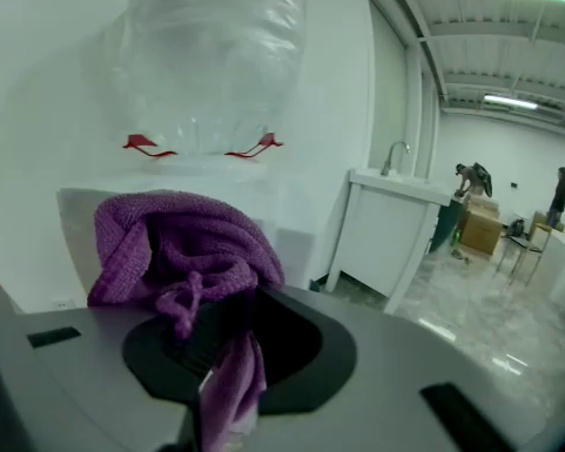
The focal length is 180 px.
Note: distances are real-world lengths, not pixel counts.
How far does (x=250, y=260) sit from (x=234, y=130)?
0.512 feet

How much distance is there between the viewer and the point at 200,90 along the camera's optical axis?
13.0 centimetres

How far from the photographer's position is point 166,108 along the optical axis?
5.53 inches

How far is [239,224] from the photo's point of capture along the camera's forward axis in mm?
93

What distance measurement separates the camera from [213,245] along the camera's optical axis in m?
0.091

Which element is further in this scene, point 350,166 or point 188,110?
point 350,166

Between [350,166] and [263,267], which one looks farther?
[350,166]

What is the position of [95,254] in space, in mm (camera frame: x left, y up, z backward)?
(206, -43, -135)

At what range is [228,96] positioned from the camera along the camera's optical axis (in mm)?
142

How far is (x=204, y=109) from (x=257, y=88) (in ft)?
0.201

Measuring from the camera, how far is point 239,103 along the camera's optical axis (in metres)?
0.151

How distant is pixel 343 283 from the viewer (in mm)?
1328

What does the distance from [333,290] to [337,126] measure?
1.047 m

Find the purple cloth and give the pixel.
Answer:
[180, 243]

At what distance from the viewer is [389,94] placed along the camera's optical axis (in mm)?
1363

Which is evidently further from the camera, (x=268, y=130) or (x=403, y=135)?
(x=403, y=135)

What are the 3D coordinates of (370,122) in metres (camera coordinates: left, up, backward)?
(-0.592, 0.632, -0.985)

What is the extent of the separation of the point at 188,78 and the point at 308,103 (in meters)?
0.637
